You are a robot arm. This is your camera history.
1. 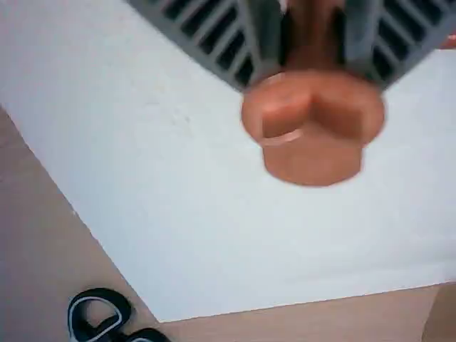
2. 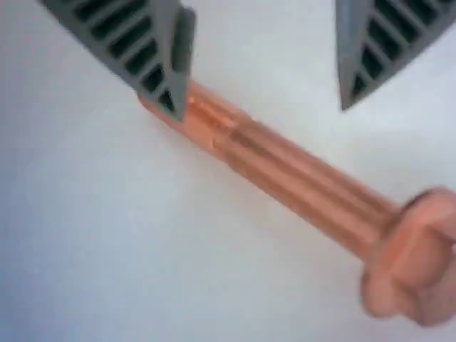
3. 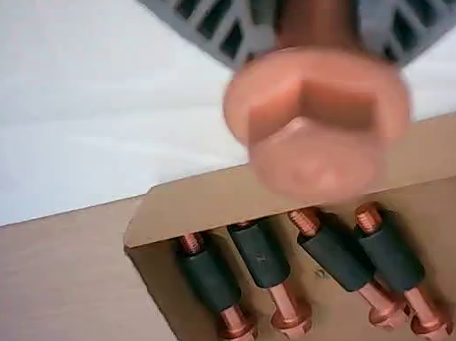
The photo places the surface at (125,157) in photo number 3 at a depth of 296 mm.
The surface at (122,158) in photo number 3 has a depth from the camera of 296 mm.
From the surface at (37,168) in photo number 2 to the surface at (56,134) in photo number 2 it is 16 mm.
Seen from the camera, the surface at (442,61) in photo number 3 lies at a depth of 238 mm.
